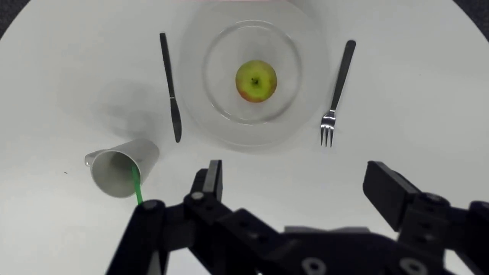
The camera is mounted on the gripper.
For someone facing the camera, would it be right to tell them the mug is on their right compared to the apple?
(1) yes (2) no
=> (1)
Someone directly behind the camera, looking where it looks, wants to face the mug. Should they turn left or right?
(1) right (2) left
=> (2)
